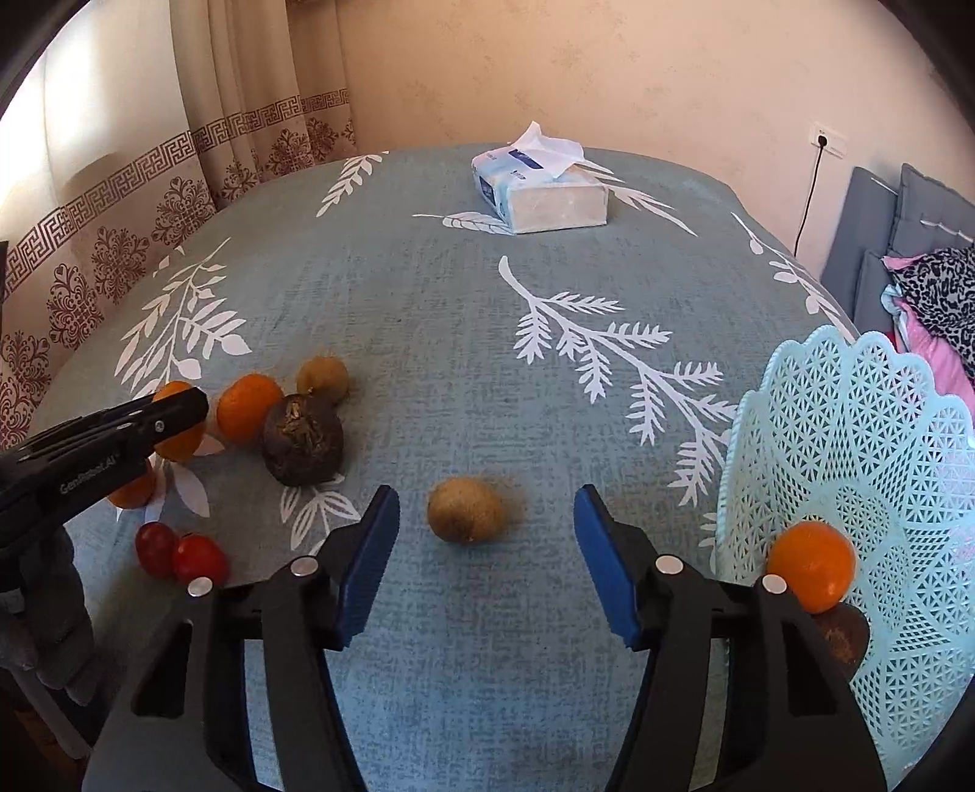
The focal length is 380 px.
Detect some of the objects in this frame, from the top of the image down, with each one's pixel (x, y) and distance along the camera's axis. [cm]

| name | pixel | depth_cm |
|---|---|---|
| tissue pack | [534, 183] | 25.9 |
| brown potato | [328, 376] | 17.5 |
| orange fruit | [242, 409] | 15.2 |
| dark brown beetroot | [303, 436] | 14.5 |
| brown potato | [460, 509] | 12.6 |
| red cherry tomato | [194, 556] | 11.4 |

